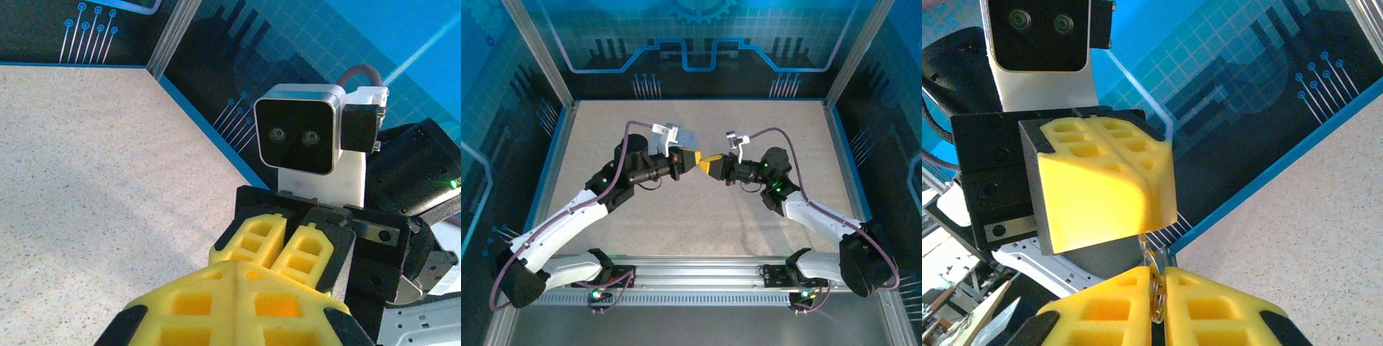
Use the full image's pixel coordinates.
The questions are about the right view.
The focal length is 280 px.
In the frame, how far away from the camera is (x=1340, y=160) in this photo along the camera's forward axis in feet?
1.807

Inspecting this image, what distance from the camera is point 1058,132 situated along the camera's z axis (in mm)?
110

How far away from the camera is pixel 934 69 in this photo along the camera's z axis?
6.97 inches

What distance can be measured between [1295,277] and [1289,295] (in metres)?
0.031

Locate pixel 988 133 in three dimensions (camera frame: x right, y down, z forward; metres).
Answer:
(-0.073, -0.019, 0.123)

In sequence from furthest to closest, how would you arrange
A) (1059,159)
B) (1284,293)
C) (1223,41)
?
(1223,41) → (1284,293) → (1059,159)

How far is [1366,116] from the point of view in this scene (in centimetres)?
60.0

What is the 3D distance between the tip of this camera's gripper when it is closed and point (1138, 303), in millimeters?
27

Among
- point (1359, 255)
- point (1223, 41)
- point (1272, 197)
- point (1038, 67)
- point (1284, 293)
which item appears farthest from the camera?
point (1223, 41)

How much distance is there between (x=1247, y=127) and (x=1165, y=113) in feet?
0.700

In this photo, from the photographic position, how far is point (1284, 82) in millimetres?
684

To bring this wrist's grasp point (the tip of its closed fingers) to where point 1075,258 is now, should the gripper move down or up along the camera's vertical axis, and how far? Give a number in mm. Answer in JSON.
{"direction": "down", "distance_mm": 105}

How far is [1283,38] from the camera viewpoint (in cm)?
65.6

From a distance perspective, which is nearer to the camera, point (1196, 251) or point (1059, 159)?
point (1059, 159)

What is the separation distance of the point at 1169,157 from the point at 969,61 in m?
0.168

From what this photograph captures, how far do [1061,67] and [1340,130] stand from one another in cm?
67.8

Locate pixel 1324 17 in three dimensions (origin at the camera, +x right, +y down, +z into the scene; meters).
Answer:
(0.397, -0.367, 0.646)

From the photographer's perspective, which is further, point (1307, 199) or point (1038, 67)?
point (1307, 199)

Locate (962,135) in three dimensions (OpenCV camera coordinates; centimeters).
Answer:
(-8.1, -1.7, 11.8)

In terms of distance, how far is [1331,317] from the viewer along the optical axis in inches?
13.57

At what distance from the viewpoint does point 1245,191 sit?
73.0 centimetres

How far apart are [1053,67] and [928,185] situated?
0.759 meters

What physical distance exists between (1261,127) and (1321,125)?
15.4cm

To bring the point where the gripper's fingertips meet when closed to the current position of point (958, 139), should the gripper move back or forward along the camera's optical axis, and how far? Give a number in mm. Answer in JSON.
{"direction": "forward", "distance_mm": 25}

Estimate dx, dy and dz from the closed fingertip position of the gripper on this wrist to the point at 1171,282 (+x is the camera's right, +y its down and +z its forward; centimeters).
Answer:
(0.4, -0.5, -1.6)

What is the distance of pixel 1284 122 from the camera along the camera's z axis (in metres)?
0.712

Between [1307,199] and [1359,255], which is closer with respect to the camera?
[1359,255]
